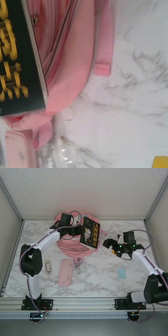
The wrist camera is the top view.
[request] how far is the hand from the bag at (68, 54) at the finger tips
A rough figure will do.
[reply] About 16 centimeters.
